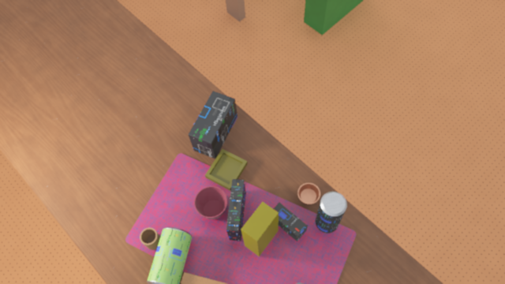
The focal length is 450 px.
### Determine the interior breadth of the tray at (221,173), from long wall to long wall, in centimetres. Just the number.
5.5

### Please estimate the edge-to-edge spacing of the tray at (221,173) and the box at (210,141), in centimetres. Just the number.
0.6

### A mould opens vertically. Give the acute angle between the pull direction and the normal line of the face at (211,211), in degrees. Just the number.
0

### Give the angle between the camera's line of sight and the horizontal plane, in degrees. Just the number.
63

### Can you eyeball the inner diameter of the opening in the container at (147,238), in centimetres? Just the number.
3.3

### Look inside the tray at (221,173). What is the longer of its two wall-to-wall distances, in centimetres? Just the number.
6.6

